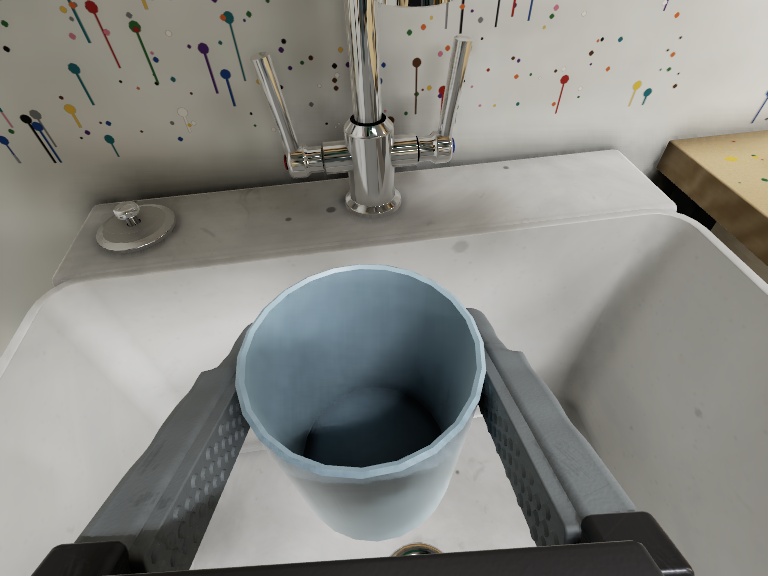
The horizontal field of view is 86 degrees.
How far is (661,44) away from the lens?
1.267ft

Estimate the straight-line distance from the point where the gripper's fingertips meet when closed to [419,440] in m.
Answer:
0.055

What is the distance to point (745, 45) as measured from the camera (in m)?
0.398

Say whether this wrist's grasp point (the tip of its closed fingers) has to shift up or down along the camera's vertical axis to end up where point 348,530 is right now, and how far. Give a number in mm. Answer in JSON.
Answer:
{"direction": "down", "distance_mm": 67}

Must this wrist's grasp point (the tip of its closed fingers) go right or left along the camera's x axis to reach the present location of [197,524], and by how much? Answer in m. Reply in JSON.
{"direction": "left", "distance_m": 0.033}

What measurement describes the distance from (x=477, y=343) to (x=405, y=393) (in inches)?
3.31

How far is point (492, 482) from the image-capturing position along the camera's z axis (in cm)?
51.5

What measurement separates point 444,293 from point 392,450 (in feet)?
0.270

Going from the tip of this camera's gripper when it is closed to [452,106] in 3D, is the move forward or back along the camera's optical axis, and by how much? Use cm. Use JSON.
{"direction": "forward", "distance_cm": 17.0}

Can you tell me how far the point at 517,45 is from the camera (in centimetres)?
36.9

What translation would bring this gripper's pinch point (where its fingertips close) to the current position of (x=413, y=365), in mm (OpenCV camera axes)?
(20, 14, 8)

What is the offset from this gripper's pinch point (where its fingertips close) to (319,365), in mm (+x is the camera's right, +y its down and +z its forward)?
(-19, 13, 3)

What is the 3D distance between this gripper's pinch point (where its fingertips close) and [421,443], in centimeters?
5.6

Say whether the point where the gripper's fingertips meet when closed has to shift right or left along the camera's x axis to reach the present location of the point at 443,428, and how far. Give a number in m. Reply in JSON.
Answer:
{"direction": "right", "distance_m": 0.033}

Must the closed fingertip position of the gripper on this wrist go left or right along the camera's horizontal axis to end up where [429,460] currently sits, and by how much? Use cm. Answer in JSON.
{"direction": "right", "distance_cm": 1.8}

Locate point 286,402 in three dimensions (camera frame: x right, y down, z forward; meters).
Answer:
(-0.037, 0.043, 0.156)

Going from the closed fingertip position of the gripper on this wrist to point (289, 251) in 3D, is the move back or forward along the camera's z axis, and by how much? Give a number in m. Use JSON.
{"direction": "forward", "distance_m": 0.188}

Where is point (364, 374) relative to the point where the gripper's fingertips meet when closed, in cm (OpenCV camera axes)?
(-0.2, 2.1, 2.2)

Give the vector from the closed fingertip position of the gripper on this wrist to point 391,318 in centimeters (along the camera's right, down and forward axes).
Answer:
(1.0, -0.7, -0.7)

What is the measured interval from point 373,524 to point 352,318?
71mm
